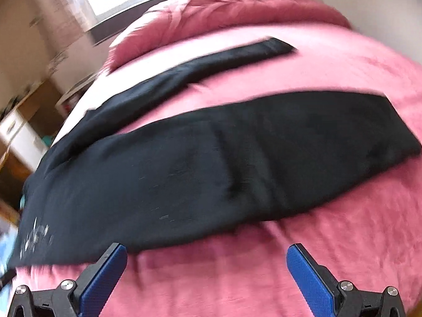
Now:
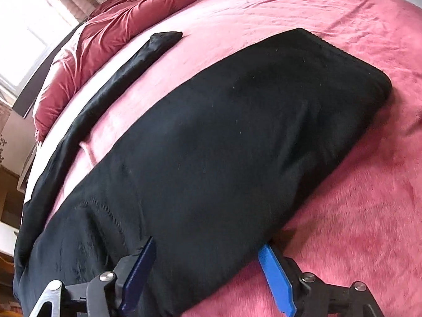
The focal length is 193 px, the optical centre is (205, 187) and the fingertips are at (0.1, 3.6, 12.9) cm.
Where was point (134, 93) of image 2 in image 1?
[255, 73]
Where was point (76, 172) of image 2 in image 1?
[183, 103]
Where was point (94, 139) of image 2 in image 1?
[211, 87]
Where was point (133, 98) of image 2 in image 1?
[254, 75]
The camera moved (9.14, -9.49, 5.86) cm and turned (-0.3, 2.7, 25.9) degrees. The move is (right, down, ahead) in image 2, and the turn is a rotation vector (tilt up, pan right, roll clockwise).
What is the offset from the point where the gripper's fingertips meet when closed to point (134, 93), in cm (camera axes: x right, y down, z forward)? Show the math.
Match in image 1: (255, 73)
Lens distortion: too large to triangulate
Depth by eye ≈ 27.4 cm
Right of the camera ≈ -11.7 cm
Down from the camera ≈ -15.6 cm
From the fingertips = (right, down, depth) − fingertips = (-11.7, -15.6, 27.4) − (0.1, 3.6, 12.9) = (-11.8, -19.2, 14.5) cm
Between the fingers? no
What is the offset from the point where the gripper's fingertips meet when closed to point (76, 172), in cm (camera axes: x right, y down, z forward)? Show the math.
Match in image 1: (183, 103)
Lens distortion: too large to triangulate
Depth by eye ≈ 25.8 cm
Right of the camera ≈ -20.8 cm
Down from the camera ≈ -2.5 cm
From the fingertips = (right, down, depth) − fingertips = (-20.8, -2.5, 25.8) − (0.1, 3.6, 12.9) = (-20.9, -6.1, 12.9) cm
Between the fingers? no
